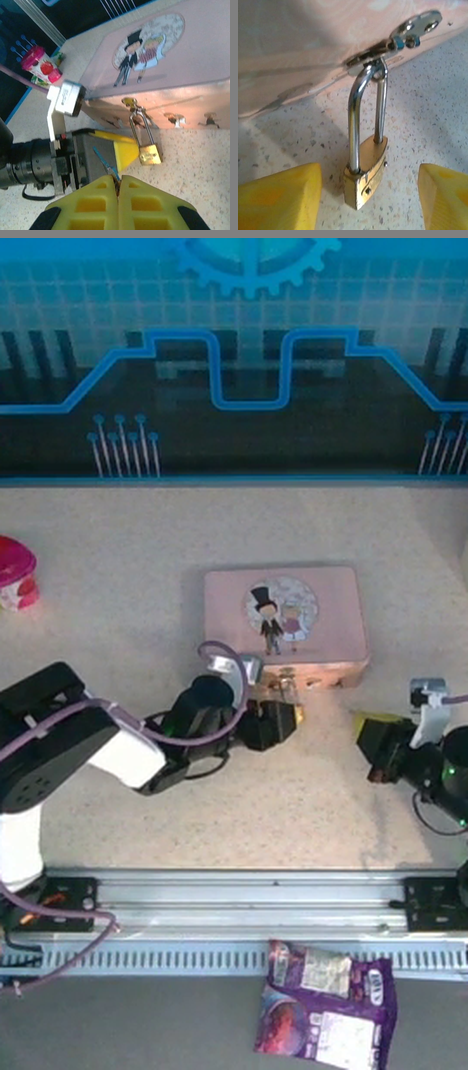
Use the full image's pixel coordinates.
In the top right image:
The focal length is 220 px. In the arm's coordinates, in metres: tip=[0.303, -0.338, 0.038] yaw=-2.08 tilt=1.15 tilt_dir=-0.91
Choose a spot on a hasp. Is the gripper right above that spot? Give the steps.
Hasp: pixel (411, 31)
Where the gripper would land: (362, 176)
Offset right in the picture: about -0.018 m (measured parallel to the ground, though from here the point appears right of the landing spot)
Offset up in the picture: about 0.039 m
Picture right, in the arm's axes = (cos(yaw), sin(yaw)) = (cos(-2.08), sin(-2.08)) = (-0.487, -0.873)
Picture up, in the arm's axes = (-sin(yaw), cos(yaw)) = (0.873, -0.487)
Move = offset right * picture right + offset up * picture up = -0.018 * (-0.487, -0.873) + 0.039 * (0.873, -0.487) = (0.043, -0.003) m
New position = tip + move = (0.303, -0.338) + (0.043, -0.003) = (0.346, -0.341) m
Distance to move = sqrt(0.043^2 + (-0.003)^2) = 0.043 m
Lined up (within 0.02 m)? 0.043 >= 0.02, so no
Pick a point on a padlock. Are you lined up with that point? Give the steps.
Padlock: pixel (366, 177)
Where the gripper would land: (362, 176)
Offset right in the picture: about 0.003 m
Offset up in the picture: about -0.001 m
Picture right, in the arm's axes = (cos(yaw), sin(yaw)) = (cos(-2.08), sin(-2.08)) = (-0.487, -0.873)
Picture up, in the arm's axes = (-sin(yaw), cos(yaw)) = (0.873, -0.487)
Move = offset right * picture right + offset up * picture up = 0.003 * (-0.487, -0.873) + (-0.001) * (0.873, -0.487) = (-0.002, -0.002) m
New position = tip + move = (0.303, -0.338) + (-0.002, -0.002) = (0.301, -0.340) m
Distance to move = sqrt((-0.002)^2 + (-0.002)^2) = 0.003 m
Lined up (within 0.02 m)? 0.003 < 0.02, so yes
